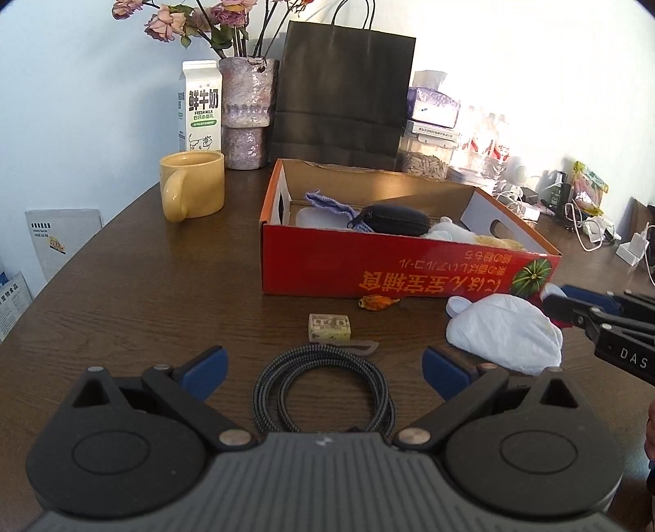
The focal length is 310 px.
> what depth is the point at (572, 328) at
28.2 cm
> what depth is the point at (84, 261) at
27.8 cm
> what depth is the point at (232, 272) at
29.9 cm
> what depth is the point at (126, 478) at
3.8 cm
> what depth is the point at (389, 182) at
44.9 cm
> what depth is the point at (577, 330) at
27.8 cm
